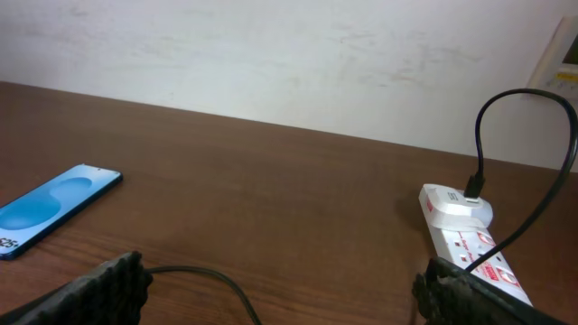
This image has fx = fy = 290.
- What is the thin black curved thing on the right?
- It is a black cable with a plug on its end.
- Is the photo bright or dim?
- The photo is somewhat dim, with soft indoor light.
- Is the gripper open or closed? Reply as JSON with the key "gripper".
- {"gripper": "open"}
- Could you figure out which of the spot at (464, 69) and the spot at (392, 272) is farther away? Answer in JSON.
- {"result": "spot at (464, 69)"}
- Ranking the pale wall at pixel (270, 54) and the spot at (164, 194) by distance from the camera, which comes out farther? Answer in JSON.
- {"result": "pale wall at pixel (270, 54)"}
